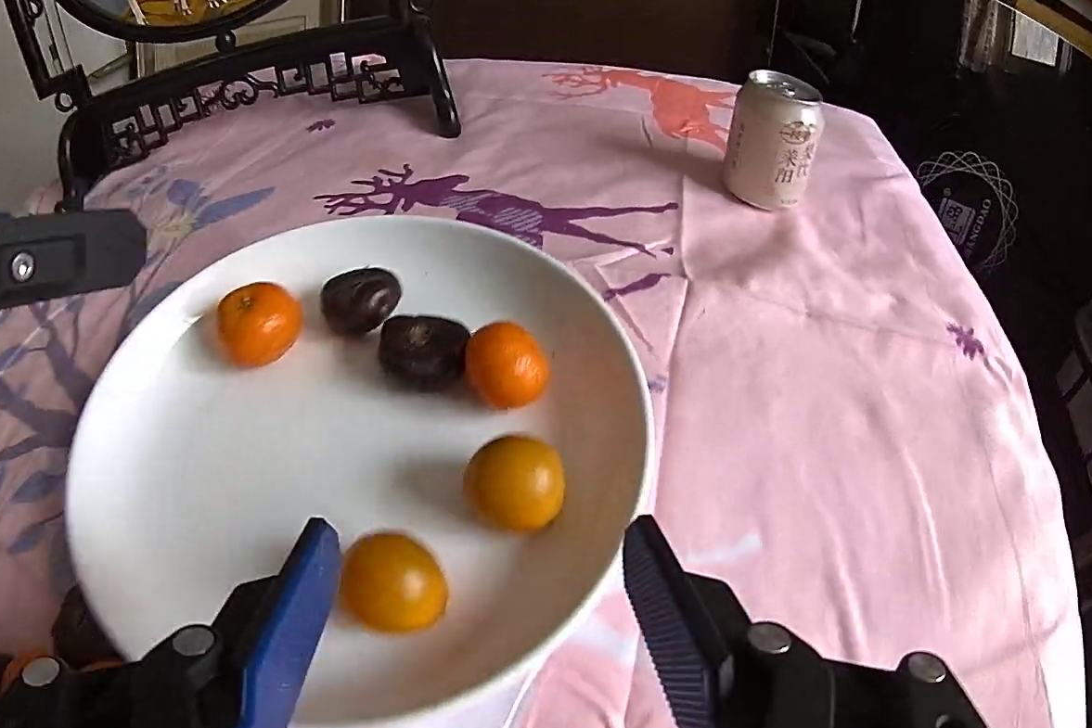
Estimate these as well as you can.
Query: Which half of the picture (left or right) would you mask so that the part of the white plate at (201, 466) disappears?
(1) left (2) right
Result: 1
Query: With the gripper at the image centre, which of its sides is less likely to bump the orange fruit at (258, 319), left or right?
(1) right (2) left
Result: 1
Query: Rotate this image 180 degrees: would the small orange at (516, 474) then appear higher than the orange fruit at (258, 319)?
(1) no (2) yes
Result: 2
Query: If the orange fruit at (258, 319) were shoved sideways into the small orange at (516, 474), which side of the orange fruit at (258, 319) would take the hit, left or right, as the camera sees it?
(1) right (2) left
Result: 1
